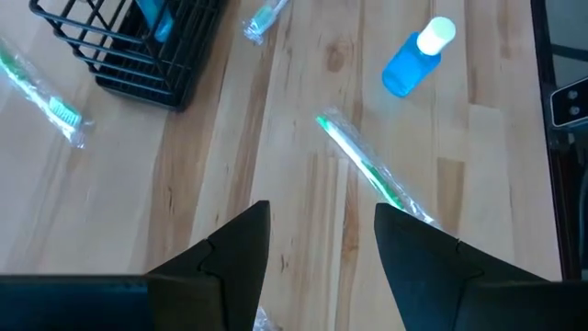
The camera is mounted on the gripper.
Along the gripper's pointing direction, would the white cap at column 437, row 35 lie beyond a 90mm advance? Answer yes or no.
yes
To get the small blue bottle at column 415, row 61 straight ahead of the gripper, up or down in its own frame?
up
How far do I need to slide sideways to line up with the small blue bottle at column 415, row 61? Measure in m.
0.096m right
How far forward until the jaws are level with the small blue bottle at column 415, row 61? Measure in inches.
7.2in
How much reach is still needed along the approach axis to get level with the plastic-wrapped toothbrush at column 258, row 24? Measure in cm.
23.6cm
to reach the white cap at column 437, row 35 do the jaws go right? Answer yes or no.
yes
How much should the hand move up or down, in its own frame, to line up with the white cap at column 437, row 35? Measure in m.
0.074m up
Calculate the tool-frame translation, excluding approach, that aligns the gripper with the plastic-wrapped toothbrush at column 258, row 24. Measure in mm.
49mm left, 90mm up
